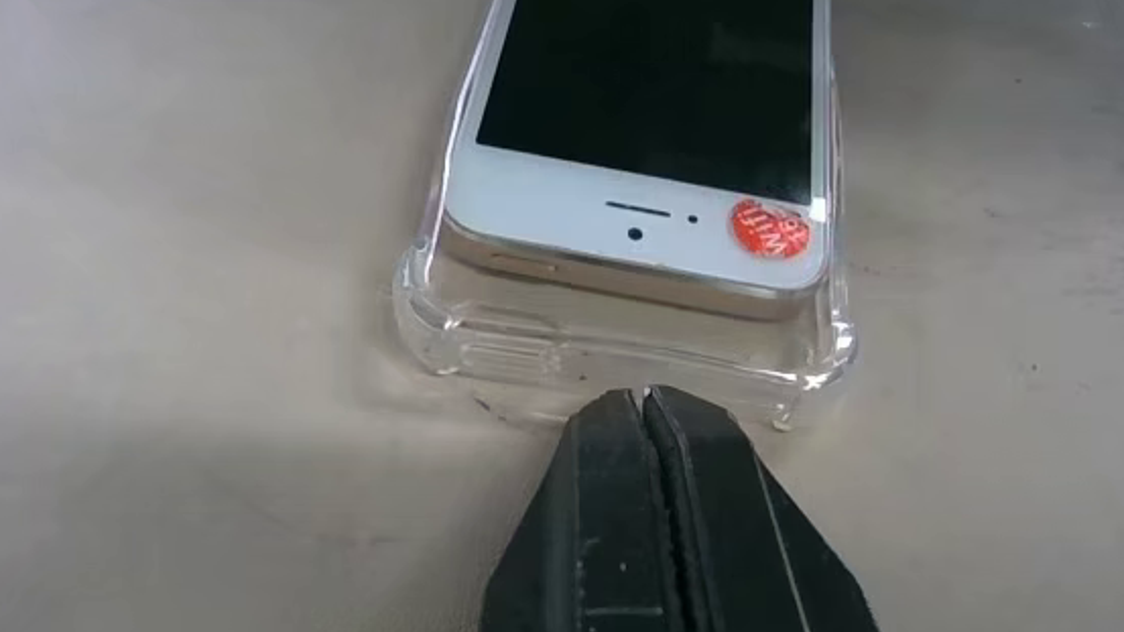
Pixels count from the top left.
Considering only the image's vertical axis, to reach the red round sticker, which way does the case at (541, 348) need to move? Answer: Up.
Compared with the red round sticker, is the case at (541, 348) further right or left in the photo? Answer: Left.
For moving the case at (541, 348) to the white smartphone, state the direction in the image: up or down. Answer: Up.
